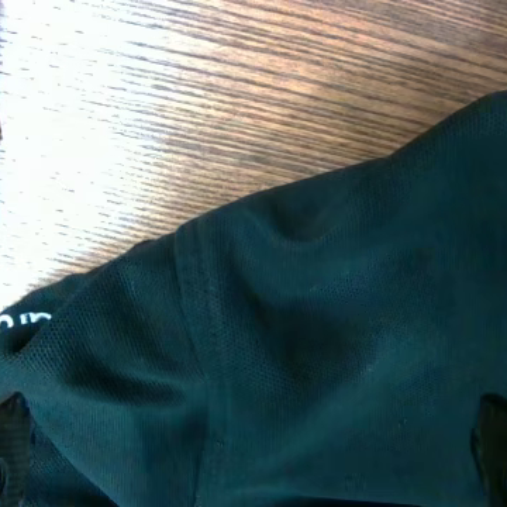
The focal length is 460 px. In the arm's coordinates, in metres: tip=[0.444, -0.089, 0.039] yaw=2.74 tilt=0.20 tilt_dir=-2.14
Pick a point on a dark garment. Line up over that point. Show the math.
Dark garment: pixel (259, 368)
Spot straight below the gripper: (248, 351)
Error right in the image ≈ 0.003 m
Error up in the image ≈ -0.005 m
Image right, in the arm's axes = (cos(yaw), sin(yaw)) = (cos(2.74), sin(2.74)) = (-0.920, 0.391)
Image up, in the arm's axes = (-sin(yaw), cos(yaw)) = (-0.391, -0.920)
Move = error right * image right + error up * image up = 0.003 * (-0.920, 0.391) + (-0.005) * (-0.391, -0.920) = (-0.001, 0.006) m
Goal = tip + move = (0.444, -0.089) + (-0.001, 0.006) = (0.443, -0.083) m
Length of the move = sqrt((-0.001)^2 + 0.006^2) = 0.006 m
Lined up before moving (within 0.02 m)? 0.006 < 0.02, so yes
